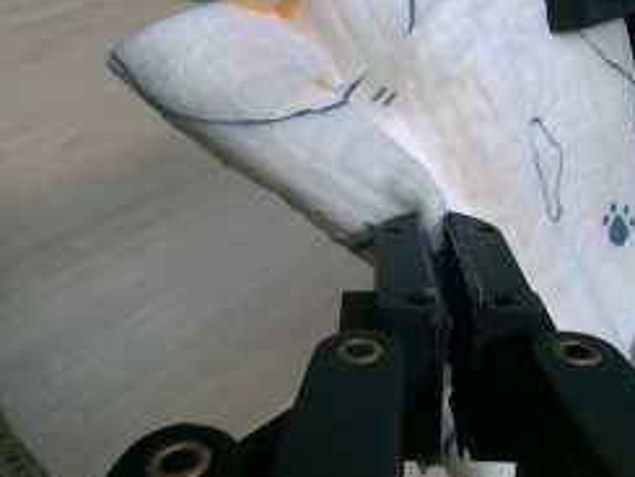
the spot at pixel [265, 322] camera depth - 308 millimeters
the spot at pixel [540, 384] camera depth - 62 millimeters
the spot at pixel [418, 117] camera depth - 113 millimeters
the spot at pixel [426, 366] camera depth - 77 millimeters
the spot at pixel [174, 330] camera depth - 294 millimeters
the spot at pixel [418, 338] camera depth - 76 millimeters
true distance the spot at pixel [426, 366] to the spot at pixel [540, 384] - 18 millimeters
